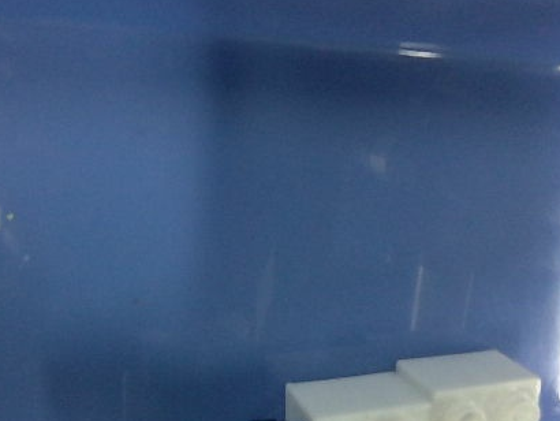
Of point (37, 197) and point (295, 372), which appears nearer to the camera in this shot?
point (37, 197)

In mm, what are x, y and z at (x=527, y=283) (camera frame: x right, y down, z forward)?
(70, 21, 185)

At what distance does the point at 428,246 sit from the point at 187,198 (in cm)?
6.6

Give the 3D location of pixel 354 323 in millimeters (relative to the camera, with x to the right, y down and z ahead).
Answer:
(20, 30, 169)

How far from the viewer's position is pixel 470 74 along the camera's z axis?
16.6cm

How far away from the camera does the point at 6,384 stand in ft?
0.469

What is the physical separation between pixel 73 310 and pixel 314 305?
0.200 feet

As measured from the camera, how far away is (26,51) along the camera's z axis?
0.431 ft

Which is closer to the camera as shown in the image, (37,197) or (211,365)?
(37,197)

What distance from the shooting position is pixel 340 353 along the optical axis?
170 mm

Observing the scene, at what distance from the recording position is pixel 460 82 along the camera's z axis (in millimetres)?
165

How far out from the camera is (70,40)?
134mm

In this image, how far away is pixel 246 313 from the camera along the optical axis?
0.159 m

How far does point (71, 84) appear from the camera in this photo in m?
0.136

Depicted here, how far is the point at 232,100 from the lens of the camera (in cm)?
14.8

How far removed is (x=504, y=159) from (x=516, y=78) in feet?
0.068

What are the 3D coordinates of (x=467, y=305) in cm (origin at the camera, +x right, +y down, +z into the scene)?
(5.2, 2.6, 18.0)

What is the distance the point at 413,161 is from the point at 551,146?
0.041 m

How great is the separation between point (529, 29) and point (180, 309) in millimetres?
106

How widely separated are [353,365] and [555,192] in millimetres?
73
